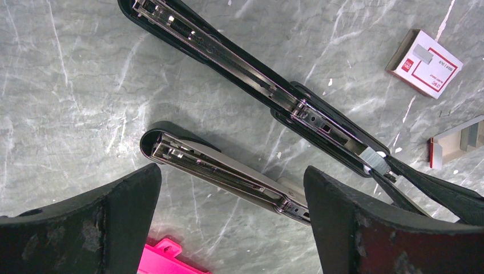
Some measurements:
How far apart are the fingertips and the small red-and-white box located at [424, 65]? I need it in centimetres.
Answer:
20.8 centimetres
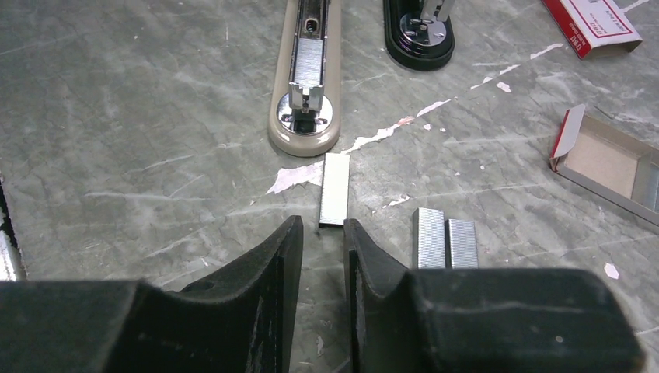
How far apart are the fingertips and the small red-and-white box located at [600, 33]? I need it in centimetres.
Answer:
21.7 centimetres
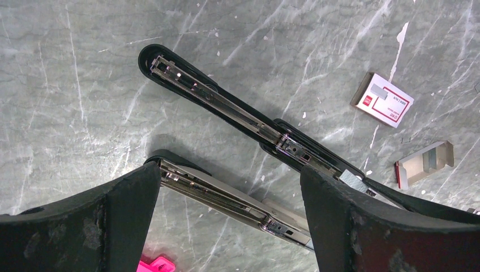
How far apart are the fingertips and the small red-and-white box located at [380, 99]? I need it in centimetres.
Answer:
20.8 centimetres
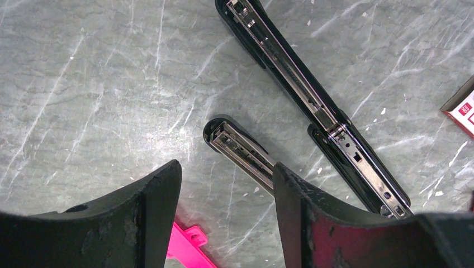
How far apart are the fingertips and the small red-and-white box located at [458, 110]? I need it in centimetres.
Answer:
22.5 centimetres
